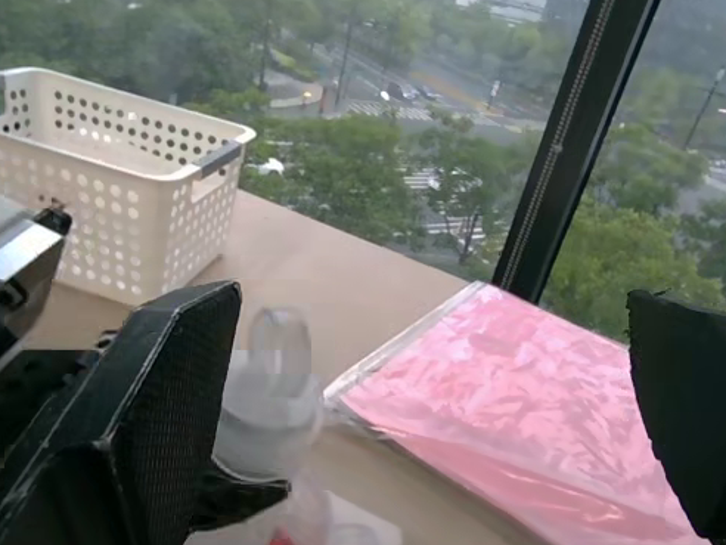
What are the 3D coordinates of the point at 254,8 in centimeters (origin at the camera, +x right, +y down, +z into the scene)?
(-17.9, -43.6, 96.3)

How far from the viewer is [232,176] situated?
0.517 metres

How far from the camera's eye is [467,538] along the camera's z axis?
1.109ft

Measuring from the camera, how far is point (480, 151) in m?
0.892

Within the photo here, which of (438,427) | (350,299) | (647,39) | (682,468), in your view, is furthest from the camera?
(647,39)

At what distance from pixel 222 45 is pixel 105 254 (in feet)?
2.196

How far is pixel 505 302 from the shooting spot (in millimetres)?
532

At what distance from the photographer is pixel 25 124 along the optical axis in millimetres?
583

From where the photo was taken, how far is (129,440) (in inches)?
2.45

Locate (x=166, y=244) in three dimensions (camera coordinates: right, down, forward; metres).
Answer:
(-0.149, -0.021, 0.443)

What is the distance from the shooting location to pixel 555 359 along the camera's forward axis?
0.466 m

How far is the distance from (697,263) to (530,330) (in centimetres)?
46.1

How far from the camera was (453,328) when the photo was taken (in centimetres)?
48.5

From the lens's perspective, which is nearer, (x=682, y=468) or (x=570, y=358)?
(x=682, y=468)

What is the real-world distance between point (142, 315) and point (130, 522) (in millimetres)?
26

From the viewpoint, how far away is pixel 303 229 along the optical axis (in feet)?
2.028

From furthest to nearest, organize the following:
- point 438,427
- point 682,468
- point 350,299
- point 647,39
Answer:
1. point 647,39
2. point 350,299
3. point 438,427
4. point 682,468

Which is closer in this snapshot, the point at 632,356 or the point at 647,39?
the point at 632,356

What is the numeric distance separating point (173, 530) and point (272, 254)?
1.625 ft

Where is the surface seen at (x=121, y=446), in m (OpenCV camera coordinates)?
(-0.025, 0.018, 0.061)

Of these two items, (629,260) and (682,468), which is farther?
(629,260)

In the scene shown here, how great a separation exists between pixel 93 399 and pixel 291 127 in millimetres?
983

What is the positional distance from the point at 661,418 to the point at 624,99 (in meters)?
0.766
